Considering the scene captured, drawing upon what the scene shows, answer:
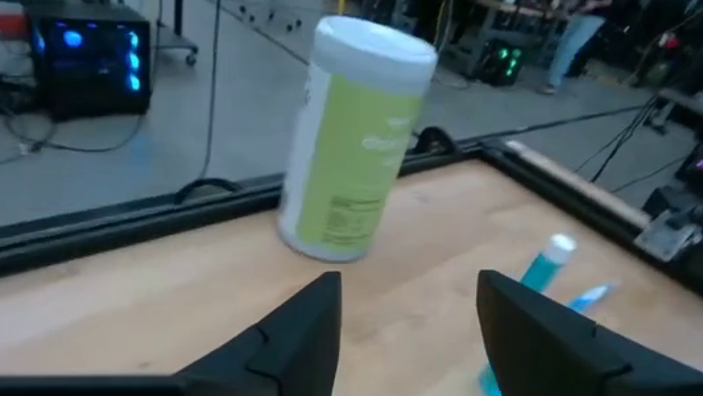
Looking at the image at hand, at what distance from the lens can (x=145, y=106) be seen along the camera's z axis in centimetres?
243.9

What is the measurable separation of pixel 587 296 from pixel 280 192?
14.87 inches

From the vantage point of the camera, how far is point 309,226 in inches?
16.51

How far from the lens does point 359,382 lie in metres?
0.33

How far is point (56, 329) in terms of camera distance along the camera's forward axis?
31.2 centimetres

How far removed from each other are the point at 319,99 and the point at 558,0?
210.48 inches

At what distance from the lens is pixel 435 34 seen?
15.511ft

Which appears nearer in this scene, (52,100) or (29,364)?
(29,364)

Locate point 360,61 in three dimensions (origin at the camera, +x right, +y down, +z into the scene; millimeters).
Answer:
(7, -104, 330)

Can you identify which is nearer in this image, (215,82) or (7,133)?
(7,133)

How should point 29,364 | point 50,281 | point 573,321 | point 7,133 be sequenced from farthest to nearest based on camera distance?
1. point 7,133
2. point 50,281
3. point 29,364
4. point 573,321

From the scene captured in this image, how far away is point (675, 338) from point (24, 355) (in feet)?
2.04

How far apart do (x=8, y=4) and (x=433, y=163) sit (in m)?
2.51

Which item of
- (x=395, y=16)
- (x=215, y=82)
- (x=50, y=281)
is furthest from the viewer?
(x=395, y=16)

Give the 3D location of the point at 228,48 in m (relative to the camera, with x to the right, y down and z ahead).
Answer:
(-1.050, -1.284, 3.736)

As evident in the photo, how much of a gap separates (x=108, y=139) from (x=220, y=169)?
0.57 m

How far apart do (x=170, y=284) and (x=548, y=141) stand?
381.1 cm

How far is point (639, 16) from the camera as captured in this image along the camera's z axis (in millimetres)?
4774

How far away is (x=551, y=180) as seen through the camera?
720mm

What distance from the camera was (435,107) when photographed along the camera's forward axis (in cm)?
367.3

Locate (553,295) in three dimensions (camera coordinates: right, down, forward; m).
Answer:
(0.234, 0.112, 0.483)

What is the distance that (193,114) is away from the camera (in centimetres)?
256.8

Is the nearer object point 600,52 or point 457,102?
point 457,102
